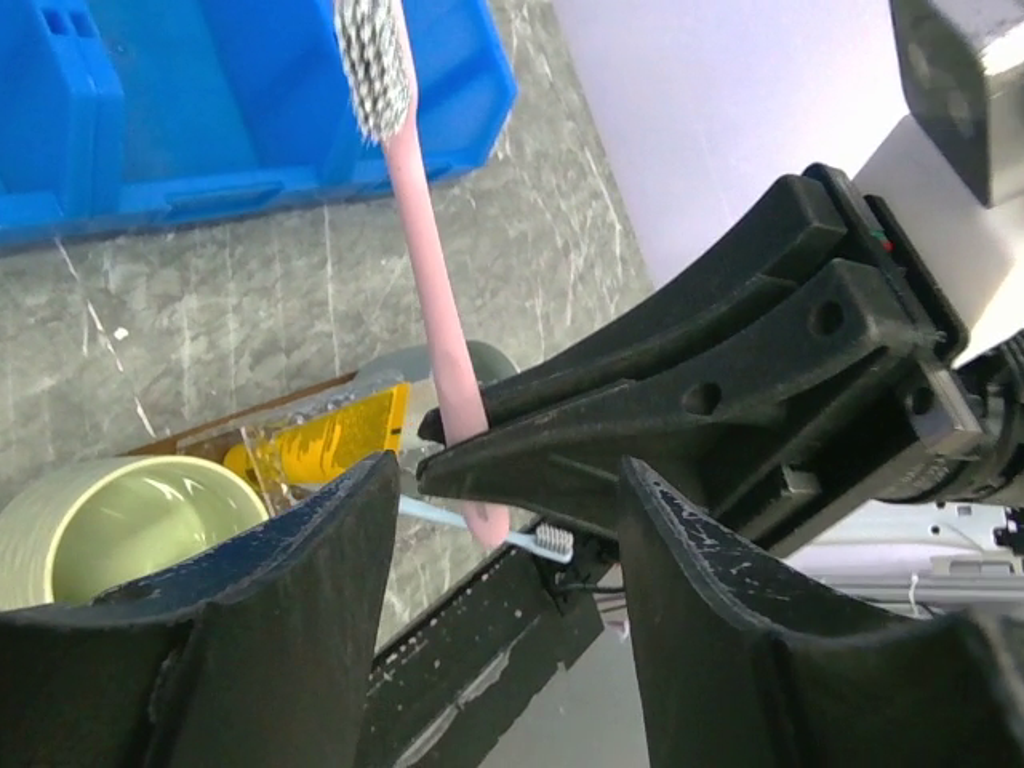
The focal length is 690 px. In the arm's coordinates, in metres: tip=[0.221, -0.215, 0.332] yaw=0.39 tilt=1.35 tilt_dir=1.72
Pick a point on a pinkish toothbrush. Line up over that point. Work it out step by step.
Pinkish toothbrush: pixel (464, 416)
Where the gripper would land: (84, 560)
Gap right in the image: about 0.008 m
Gap up in the image: about 0.019 m
Image right, in the arm's axes = (cos(yaw), sin(yaw)) = (cos(0.39), sin(0.39)) = (0.925, 0.380)
Image up, in the arm's axes = (-sin(yaw), cos(yaw)) = (-0.380, 0.925)
Move = gap right * image right + gap up * image up = 0.008 * (0.925, 0.380) + 0.019 * (-0.380, 0.925) = (0.000, 0.021) m
Goal = tip + move = (0.221, -0.215) + (0.000, 0.021) = (0.221, -0.194) m
Length of the move = sqrt(0.000^2 + 0.021^2) = 0.021 m
Lined up before the move (within 0.02 m)? 0.021 >= 0.02, so no
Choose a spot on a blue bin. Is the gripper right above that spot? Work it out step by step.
Blue bin: pixel (69, 119)
Where the gripper would land: (84, 560)
Gap right in the image: about -0.067 m
Gap up in the image: about 0.177 m
Image right, in the arm's axes = (cos(yaw), sin(yaw)) = (cos(0.39), sin(0.39)) = (0.925, 0.380)
Image up, in the arm's axes = (-sin(yaw), cos(yaw)) = (-0.380, 0.925)
Move = gap right * image right + gap up * image up = -0.067 * (0.925, 0.380) + 0.177 * (-0.380, 0.925) = (-0.129, 0.138) m
Goal = tip + move = (0.221, -0.215) + (-0.129, 0.138) = (0.092, -0.077) m
Length of the move = sqrt((-0.129)^2 + 0.138^2) = 0.189 m
Lined up (within 0.02 m)? 0.189 >= 0.02, so no
